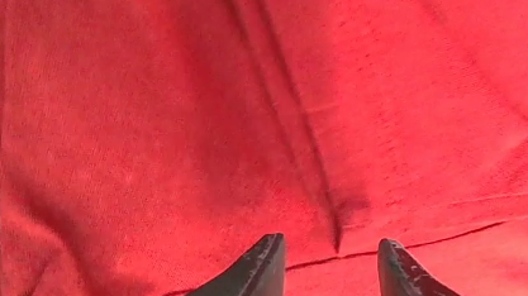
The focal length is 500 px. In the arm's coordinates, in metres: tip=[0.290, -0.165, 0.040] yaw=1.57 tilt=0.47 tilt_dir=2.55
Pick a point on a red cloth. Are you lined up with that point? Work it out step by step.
Red cloth: pixel (483, 72)
Going straight down, the gripper lands at: (311, 209)
Offset right in the image ≈ 0.059 m
Offset up in the image ≈ 0.044 m
Image right, in the arm's axes = (cos(yaw), sin(yaw)) = (cos(1.57), sin(1.57)) = (0.001, 1.000)
Image up, in the arm's axes = (-sin(yaw), cos(yaw)) = (-1.000, 0.001)
Move = offset right × image right + offset up × image up = 0.059 × (0.001, 1.000) + 0.044 × (-1.000, 0.001) = (-0.044, 0.059) m
New position = tip + move = (0.290, -0.165) + (-0.044, 0.059) = (0.246, -0.106) m
Length of the move = √((-0.044)² + 0.059²) = 0.074 m
Lined up (within 0.02 m)? 0.074 ≥ 0.02, so no
